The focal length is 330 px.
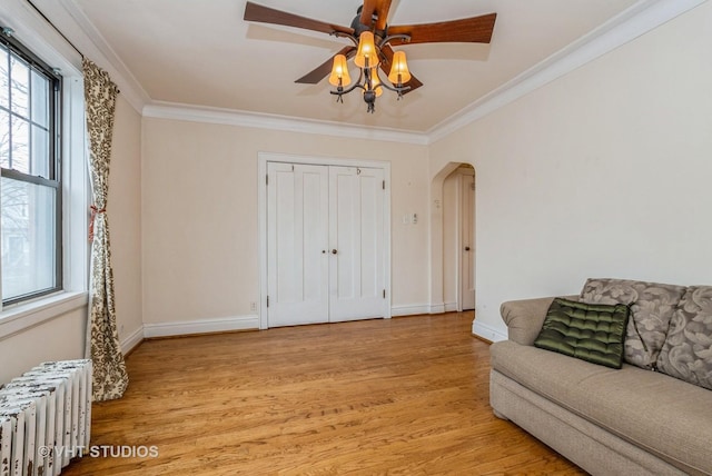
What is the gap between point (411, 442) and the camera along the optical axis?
6.30ft

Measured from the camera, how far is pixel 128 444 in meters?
1.91

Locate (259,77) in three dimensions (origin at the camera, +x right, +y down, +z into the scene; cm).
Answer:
(-92, -154, 311)

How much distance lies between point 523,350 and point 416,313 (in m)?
2.87

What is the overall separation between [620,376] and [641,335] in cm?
37

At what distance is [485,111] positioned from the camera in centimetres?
368

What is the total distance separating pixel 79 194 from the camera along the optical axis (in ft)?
8.17

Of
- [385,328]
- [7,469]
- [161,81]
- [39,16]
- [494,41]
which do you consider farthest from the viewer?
[385,328]

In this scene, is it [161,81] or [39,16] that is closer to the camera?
[39,16]

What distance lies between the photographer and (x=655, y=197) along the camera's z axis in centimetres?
217

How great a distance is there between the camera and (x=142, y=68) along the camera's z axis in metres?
2.96

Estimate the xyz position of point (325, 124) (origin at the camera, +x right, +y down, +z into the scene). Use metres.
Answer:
(-0.41, -1.53, 4.37)

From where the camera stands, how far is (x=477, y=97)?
11.7 feet

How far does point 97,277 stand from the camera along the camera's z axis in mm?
2480

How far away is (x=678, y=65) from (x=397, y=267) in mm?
3439

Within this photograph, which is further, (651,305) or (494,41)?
(494,41)

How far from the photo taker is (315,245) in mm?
4414

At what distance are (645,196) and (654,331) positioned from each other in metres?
0.95

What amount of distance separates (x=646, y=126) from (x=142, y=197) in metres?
4.71

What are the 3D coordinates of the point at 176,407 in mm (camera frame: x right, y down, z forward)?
(-1271, 1200, 2307)

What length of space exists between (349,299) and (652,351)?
3277mm

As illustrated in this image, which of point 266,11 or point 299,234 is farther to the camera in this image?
point 299,234

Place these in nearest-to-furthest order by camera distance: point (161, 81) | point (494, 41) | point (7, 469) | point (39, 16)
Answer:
point (7, 469), point (39, 16), point (494, 41), point (161, 81)
